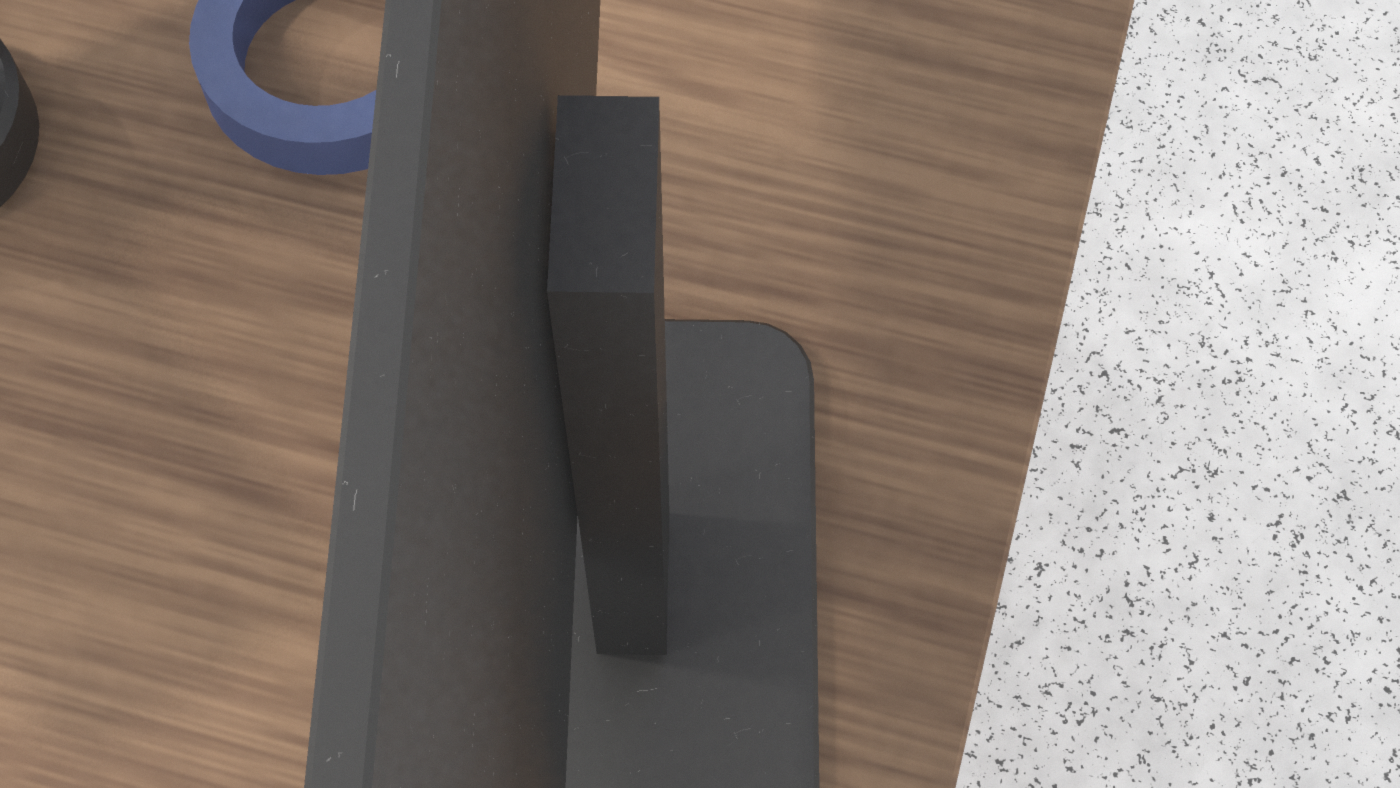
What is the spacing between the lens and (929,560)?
0.724 metres

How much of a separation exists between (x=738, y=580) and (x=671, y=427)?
0.218 feet

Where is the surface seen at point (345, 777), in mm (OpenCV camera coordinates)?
(-42, 45, 228)

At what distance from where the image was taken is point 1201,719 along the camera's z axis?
1.463m

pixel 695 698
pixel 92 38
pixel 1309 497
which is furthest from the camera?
pixel 1309 497

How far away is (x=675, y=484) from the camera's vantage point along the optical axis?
2.380 feet

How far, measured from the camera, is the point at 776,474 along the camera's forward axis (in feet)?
2.387

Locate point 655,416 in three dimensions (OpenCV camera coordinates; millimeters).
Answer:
(-12, 6, 515)

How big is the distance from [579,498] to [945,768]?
0.202 m

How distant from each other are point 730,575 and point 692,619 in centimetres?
2.2

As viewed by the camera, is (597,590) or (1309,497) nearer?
(597,590)

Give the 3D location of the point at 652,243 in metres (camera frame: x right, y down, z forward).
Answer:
(-0.011, -0.036, 0.459)

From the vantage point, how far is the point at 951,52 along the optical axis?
82.4cm

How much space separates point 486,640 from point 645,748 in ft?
1.125

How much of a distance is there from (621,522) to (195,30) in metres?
0.339

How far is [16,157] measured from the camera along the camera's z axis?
0.778 m

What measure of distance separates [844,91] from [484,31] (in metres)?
0.497

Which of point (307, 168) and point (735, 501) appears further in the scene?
point (307, 168)

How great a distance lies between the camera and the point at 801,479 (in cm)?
72.7

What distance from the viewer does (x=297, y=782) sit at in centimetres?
68.6

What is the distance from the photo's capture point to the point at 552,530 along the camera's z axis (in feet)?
1.642

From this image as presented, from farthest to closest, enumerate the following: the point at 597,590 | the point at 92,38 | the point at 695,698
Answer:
the point at 92,38 > the point at 695,698 > the point at 597,590
